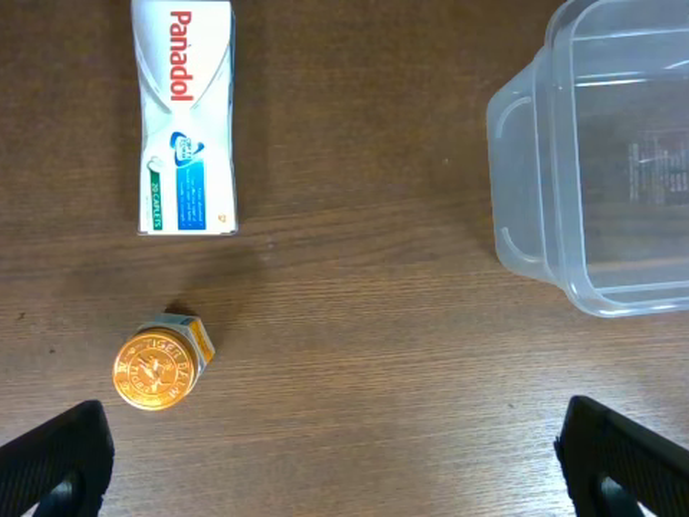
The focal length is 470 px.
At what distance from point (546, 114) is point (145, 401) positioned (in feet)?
0.739

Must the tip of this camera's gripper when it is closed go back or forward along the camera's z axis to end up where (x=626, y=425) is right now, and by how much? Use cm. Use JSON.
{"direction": "back", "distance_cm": 1.7}

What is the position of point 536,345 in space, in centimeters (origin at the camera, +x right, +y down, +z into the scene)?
(12.1, 5.5, 29.5)

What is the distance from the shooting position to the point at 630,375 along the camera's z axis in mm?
302

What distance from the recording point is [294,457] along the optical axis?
0.932 ft

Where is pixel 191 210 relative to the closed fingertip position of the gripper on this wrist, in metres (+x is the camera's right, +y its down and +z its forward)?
(-0.078, -0.059, 0.147)

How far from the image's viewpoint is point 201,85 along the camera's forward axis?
0.782ft

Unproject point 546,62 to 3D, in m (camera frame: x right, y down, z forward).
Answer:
(0.086, -0.083, 0.197)

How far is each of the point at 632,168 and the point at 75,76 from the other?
0.340 m

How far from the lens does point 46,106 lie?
10.30 inches

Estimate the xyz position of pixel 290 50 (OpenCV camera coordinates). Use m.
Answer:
(-0.032, -0.122, 0.273)

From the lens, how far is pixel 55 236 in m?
0.265

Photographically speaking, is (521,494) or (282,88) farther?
(521,494)

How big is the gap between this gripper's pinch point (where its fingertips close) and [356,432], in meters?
0.206

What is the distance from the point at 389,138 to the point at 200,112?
110 mm

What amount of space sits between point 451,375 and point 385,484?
8.0cm

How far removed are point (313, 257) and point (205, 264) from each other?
63 mm

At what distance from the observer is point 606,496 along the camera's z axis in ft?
0.270

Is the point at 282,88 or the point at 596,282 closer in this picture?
the point at 282,88

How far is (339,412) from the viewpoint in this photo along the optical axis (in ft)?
0.937

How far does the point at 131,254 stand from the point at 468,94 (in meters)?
0.223

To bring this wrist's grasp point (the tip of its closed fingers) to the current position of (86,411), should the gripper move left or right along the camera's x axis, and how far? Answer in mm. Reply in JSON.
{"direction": "left", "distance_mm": 47}

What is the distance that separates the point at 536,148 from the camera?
229 millimetres

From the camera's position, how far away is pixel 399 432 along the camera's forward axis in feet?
0.950
